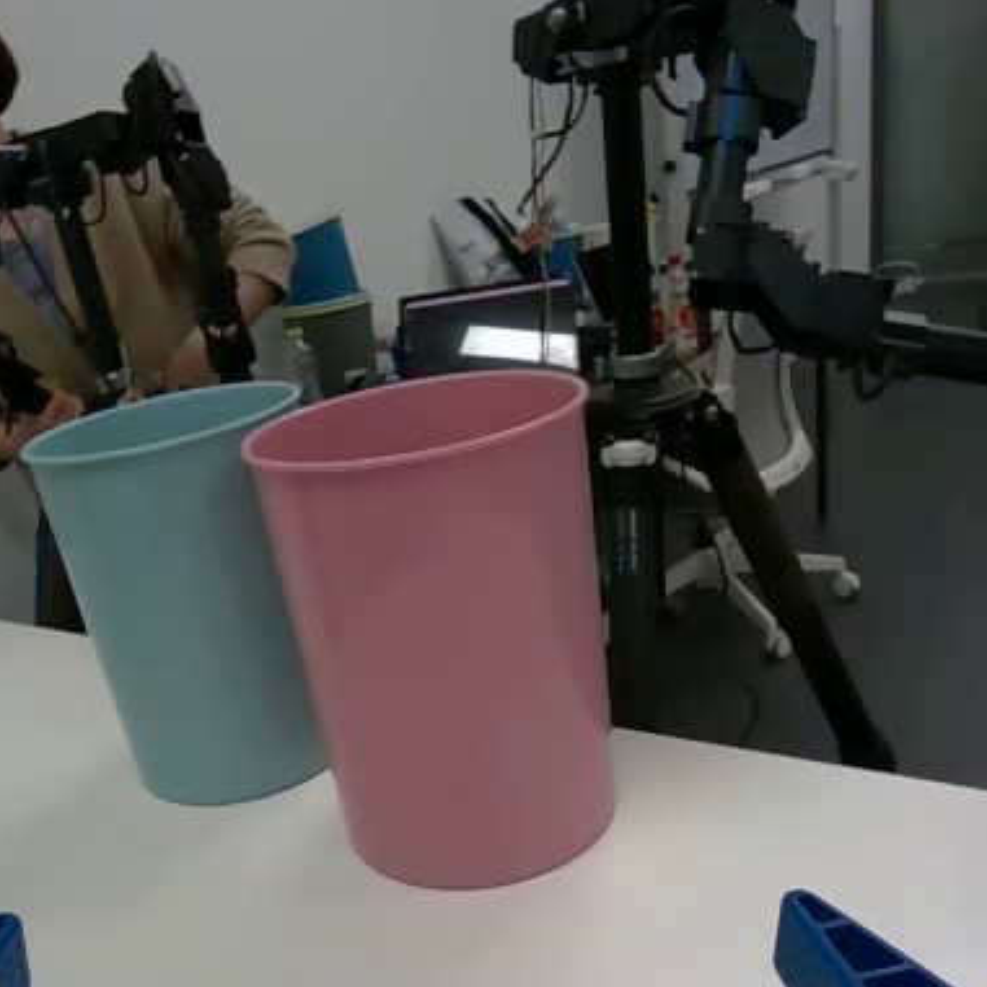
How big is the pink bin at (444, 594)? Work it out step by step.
Physical span ≈ 26.5 cm
Edges: (412, 383), (447, 887)
Apparent span = √((447 − 412)² + (887 − 383)²) = 505 px
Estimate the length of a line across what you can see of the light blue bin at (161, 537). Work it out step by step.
Physical span ≈ 24.6 cm
Edges: (158, 401), (189, 801)
Apparent span = √((189 − 158)² + (801 − 401)²) = 401 px
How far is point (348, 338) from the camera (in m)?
1.766
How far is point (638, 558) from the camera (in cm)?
84.5
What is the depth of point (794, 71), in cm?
71.3
